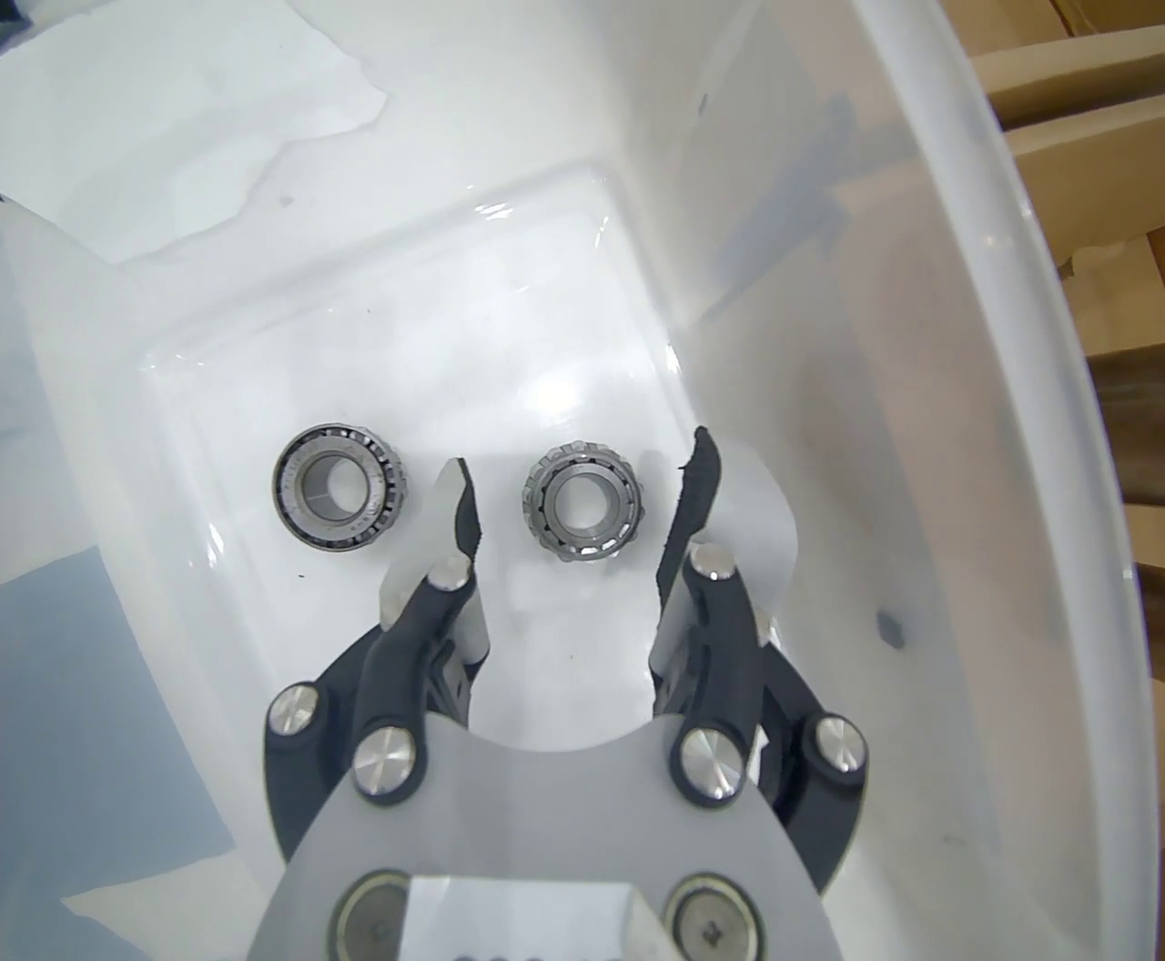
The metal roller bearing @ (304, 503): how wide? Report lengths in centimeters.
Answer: ~3.9 centimetres
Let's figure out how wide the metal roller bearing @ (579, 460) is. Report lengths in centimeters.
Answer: ~3.4 centimetres
